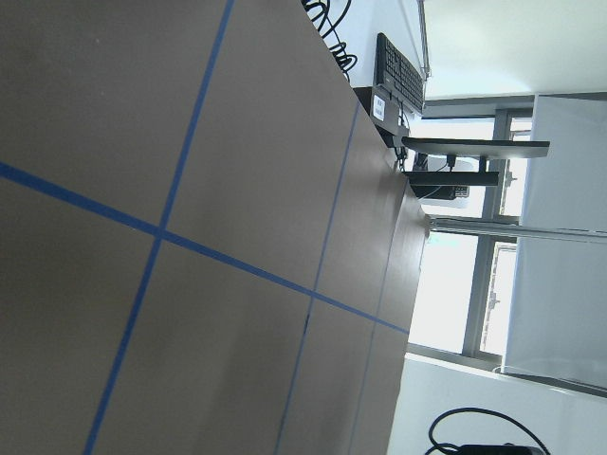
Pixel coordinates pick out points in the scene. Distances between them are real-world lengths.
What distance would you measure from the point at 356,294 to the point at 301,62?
518mm

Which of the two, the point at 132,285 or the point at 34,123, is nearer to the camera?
the point at 34,123

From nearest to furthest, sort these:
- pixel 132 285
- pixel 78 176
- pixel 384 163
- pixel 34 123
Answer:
1. pixel 34 123
2. pixel 78 176
3. pixel 132 285
4. pixel 384 163

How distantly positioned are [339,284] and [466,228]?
750mm

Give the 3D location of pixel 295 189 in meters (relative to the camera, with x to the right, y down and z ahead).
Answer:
(-0.013, -0.063, 0.691)

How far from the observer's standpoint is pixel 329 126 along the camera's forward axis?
30.47 inches

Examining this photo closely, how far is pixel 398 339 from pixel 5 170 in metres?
1.191

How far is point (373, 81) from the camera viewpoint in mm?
1211

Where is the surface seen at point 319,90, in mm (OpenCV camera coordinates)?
(26, -230, 729)

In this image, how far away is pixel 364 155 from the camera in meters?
0.938

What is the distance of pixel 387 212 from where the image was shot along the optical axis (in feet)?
3.656

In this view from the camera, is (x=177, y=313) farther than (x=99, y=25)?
Yes

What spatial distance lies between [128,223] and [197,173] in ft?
0.349

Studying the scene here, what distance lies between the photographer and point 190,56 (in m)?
0.467

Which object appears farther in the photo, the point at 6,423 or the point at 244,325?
the point at 244,325

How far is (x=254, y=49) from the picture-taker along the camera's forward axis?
1.849 ft

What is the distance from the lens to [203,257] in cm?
51.6

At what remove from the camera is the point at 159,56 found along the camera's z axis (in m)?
0.432

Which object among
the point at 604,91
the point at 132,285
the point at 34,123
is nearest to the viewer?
the point at 34,123

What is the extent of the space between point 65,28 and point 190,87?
5.56 inches

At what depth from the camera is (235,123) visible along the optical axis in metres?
0.545

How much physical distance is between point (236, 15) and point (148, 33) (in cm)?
14.6

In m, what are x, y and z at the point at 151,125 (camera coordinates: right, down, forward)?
(-0.149, -0.102, 0.431)
